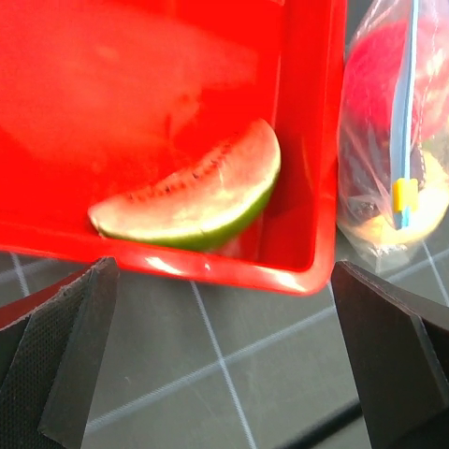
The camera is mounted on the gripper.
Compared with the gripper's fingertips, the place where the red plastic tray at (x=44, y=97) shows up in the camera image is higher.
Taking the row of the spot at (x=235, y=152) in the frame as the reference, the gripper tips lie below it.
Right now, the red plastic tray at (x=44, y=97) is 203 mm from the gripper tips.
